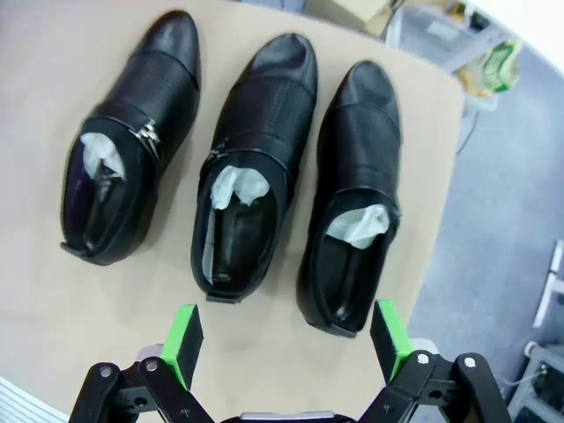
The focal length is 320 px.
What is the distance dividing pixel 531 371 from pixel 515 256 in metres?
0.734

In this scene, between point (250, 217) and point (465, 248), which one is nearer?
point (250, 217)

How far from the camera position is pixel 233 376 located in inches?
13.36

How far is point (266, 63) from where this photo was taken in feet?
0.951

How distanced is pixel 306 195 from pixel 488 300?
4.805 feet

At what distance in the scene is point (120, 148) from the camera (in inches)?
9.03

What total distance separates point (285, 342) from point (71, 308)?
26.2cm

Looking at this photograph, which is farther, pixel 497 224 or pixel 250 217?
pixel 497 224

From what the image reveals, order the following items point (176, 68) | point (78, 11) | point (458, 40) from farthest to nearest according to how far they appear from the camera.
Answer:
point (458, 40) → point (78, 11) → point (176, 68)

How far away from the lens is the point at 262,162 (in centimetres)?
23.3

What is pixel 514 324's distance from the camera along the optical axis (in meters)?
1.343

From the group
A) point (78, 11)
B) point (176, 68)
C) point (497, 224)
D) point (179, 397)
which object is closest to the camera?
point (179, 397)

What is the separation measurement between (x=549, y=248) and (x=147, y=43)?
6.558ft

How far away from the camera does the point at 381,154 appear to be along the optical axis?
0.270 m

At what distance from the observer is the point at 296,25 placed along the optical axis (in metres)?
0.318

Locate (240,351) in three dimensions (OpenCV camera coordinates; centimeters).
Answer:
(-4.7, 14.9, 33.8)

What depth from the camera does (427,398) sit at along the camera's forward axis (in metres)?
0.083

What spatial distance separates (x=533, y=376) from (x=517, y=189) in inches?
42.64

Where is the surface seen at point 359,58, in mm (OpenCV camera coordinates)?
(89, -182, 325)

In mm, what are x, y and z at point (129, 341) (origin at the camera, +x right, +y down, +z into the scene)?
(-180, 145, 329)

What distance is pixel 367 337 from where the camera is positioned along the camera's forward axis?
1.135 feet

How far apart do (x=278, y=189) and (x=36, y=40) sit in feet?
1.332

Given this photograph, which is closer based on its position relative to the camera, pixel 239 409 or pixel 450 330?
pixel 239 409
